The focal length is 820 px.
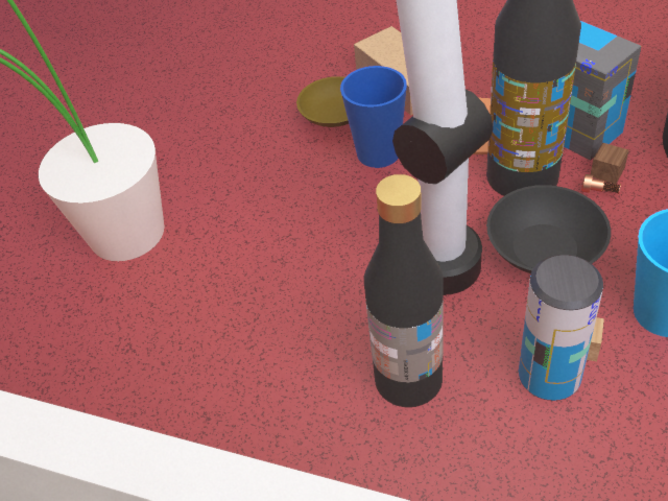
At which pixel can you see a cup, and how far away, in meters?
(375,118), 0.841 meters

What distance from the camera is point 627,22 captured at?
1.038 metres

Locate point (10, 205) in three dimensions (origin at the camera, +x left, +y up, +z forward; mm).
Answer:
(365, 51, 922)

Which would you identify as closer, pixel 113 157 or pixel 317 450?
pixel 317 450

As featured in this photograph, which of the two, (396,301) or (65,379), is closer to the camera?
(396,301)

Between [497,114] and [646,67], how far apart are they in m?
0.296

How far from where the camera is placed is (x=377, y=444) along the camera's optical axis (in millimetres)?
680

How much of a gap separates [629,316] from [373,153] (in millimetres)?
315

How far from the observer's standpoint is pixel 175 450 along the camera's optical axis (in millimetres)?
242

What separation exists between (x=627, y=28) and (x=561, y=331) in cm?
57.3

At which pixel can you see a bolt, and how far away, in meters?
(598,185), 0.834 meters

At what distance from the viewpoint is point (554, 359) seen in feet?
2.106

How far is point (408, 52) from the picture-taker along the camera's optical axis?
60.8 centimetres

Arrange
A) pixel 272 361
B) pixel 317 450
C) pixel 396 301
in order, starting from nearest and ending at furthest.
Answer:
pixel 396 301 < pixel 317 450 < pixel 272 361

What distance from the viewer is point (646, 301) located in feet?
2.296

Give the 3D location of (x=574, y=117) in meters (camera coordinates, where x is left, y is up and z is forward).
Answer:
(-0.253, 0.140, 0.858)

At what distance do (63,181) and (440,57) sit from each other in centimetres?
39.2

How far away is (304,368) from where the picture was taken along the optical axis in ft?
2.417

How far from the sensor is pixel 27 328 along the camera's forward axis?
2.624ft

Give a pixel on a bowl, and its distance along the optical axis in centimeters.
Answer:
[547,225], 81.7 centimeters
